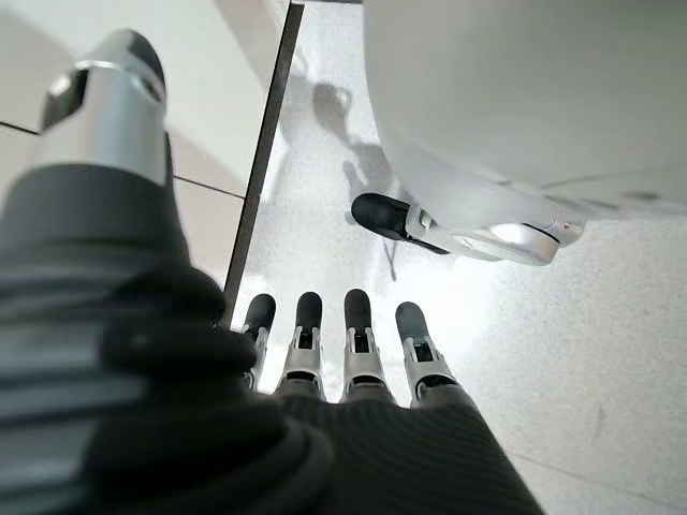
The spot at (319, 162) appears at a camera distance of 0.571 metres.
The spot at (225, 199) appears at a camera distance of 0.497 metres.
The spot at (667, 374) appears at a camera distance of 0.438 metres.
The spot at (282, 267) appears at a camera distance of 0.601 metres.
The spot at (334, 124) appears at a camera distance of 0.560 metres.
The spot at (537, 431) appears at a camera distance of 0.487 metres.
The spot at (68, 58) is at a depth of 0.250 metres.
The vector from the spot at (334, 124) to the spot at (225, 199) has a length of 0.235 metres.
